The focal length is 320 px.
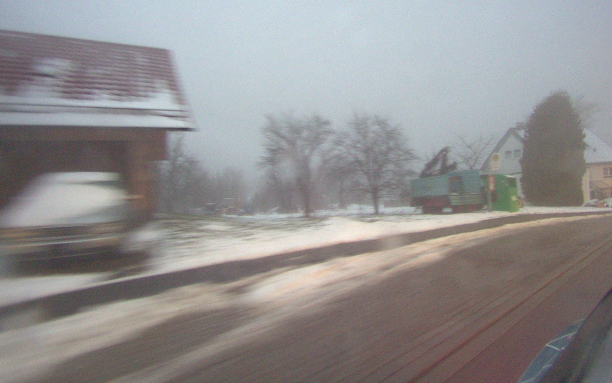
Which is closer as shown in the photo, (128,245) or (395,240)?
(128,245)

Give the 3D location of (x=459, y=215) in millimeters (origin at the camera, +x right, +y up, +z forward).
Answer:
(7241, -1219, 14511)

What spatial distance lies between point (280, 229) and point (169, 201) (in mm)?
31568

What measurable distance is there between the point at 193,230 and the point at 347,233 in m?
4.01

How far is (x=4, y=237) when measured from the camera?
15.1 ft

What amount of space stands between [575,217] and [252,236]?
17.2 metres

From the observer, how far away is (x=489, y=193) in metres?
17.9

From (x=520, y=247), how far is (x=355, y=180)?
45.3ft

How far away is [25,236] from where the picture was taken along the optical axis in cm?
464

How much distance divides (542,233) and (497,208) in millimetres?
7954

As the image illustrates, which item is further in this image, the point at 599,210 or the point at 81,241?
the point at 599,210

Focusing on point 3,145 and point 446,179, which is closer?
point 3,145

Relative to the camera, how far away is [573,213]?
17.3 metres

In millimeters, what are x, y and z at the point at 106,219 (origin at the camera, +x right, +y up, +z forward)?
(-3188, -493, 5174)

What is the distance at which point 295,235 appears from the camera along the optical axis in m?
8.19

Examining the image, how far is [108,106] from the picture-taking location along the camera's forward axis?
836cm

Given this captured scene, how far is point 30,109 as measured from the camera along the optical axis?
7.69m

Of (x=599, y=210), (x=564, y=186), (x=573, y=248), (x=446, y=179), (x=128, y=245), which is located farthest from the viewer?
(x=564, y=186)

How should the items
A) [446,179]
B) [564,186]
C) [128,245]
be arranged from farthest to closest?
[564,186] > [446,179] > [128,245]

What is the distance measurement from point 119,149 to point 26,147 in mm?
2117

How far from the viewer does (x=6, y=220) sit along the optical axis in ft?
15.5

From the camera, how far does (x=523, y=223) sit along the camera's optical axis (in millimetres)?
12915

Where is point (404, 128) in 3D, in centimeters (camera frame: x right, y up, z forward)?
(647, 360, 2004)
